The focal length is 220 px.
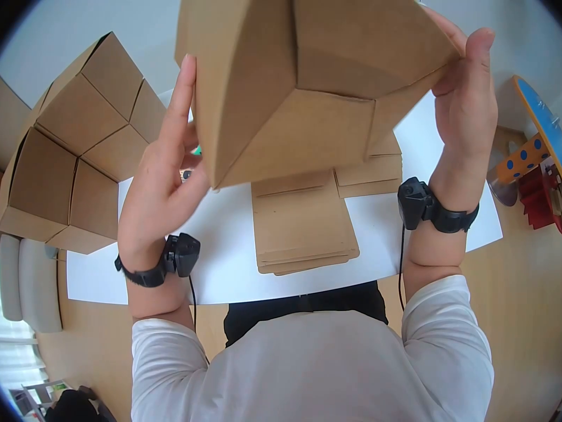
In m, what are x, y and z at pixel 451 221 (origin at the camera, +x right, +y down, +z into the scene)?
(0.184, 0.009, 0.180)

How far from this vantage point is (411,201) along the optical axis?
20.2 cm

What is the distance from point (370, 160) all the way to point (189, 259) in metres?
0.348

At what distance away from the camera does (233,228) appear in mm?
370

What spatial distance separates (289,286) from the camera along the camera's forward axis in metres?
0.333

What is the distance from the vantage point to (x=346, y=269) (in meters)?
0.335

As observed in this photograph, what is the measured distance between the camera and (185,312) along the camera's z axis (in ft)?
0.997

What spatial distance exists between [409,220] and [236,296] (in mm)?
287

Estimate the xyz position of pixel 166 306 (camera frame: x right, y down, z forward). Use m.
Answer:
(-0.172, 0.138, 0.266)

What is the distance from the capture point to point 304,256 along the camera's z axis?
340 millimetres

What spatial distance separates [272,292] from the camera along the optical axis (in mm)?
333

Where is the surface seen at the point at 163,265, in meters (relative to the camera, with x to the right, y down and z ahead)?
(-0.138, 0.061, 0.221)

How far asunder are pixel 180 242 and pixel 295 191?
0.723 ft

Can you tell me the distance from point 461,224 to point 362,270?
190mm

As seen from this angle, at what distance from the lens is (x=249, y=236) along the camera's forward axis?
36.1 centimetres

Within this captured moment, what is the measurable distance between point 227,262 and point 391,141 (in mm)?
385

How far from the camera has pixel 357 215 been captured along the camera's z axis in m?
0.361
